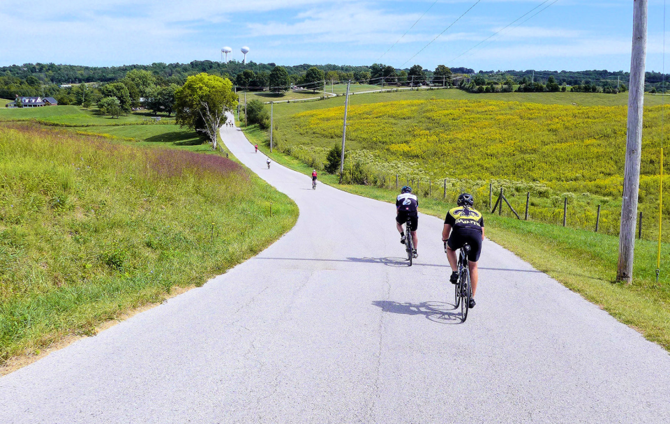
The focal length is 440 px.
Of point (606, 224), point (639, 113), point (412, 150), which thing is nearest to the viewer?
point (639, 113)

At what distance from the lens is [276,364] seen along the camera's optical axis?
4.64 m

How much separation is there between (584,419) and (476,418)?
36.6 inches

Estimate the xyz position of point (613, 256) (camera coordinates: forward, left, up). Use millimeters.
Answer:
(13562, -8521, -1354)

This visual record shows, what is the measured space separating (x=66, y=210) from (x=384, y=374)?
774 cm

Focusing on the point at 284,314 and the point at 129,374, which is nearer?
the point at 129,374

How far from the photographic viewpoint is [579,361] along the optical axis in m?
5.03

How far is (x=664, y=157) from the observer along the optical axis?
124 ft

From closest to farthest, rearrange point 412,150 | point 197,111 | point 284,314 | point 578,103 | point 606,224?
1. point 284,314
2. point 606,224
3. point 412,150
4. point 197,111
5. point 578,103

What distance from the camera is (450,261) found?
23.9 feet

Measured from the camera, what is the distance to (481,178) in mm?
40469

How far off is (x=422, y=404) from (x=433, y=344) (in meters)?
1.54

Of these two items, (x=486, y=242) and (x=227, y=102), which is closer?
(x=486, y=242)

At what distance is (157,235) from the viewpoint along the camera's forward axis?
9953 mm

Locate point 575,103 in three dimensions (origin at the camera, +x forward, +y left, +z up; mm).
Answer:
(79062, -42836, 19335)

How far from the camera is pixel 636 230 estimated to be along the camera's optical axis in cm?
2338

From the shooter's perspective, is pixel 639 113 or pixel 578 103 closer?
pixel 639 113

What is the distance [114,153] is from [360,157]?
42.5 metres

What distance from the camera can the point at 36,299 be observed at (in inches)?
237

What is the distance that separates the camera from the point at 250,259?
10375 mm

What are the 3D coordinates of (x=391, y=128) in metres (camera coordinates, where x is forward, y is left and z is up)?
(69.50, -8.80, 13.06)

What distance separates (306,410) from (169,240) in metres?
7.26

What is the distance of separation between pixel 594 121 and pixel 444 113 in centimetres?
2444
